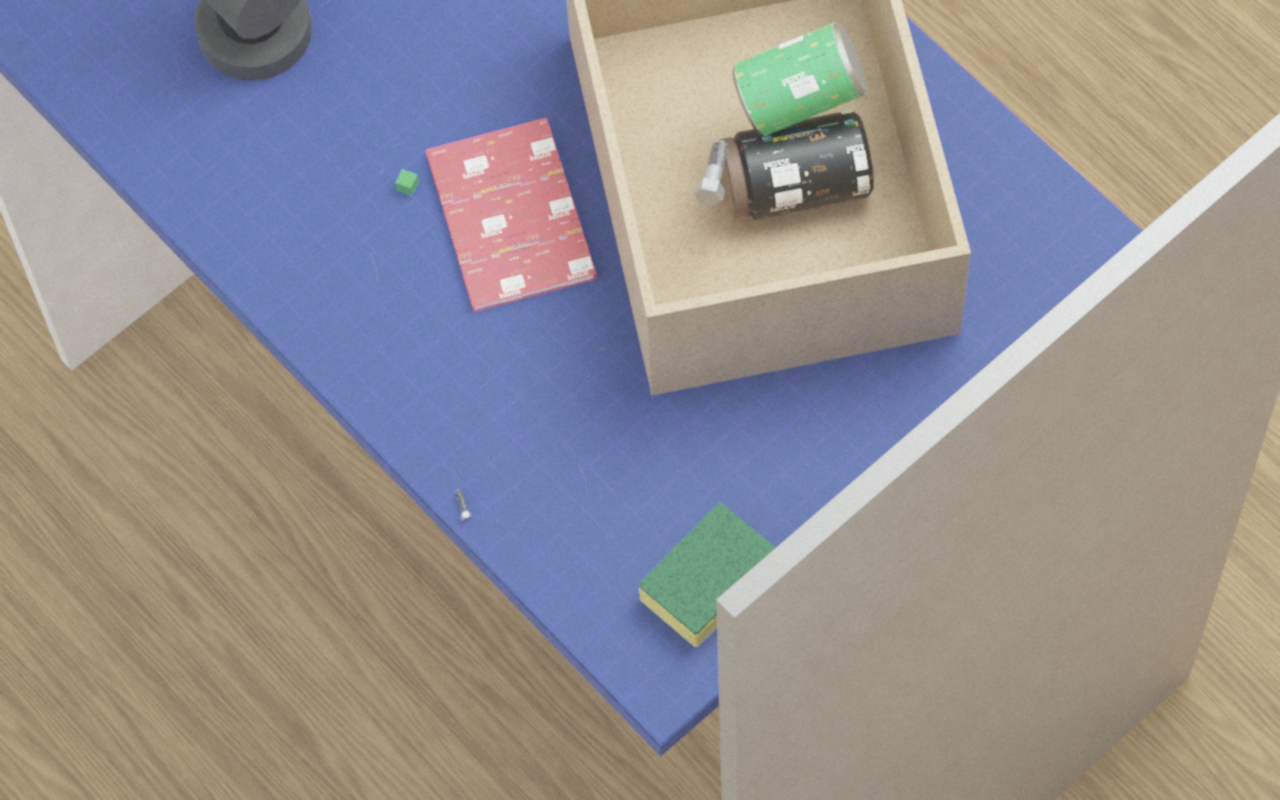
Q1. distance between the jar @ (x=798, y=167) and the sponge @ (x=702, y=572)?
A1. The direct distance between the jar @ (x=798, y=167) and the sponge @ (x=702, y=572) works out to 1.3ft.

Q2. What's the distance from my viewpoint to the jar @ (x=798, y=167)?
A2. The photo places the jar @ (x=798, y=167) at a depth of 11.3ft.

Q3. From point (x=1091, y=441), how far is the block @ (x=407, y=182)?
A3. The estimated distance from the block @ (x=407, y=182) to point (x=1091, y=441) is 2.5ft.

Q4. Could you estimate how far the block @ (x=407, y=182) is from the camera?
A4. In camera coordinates, the block @ (x=407, y=182) has a depth of 11.6ft.

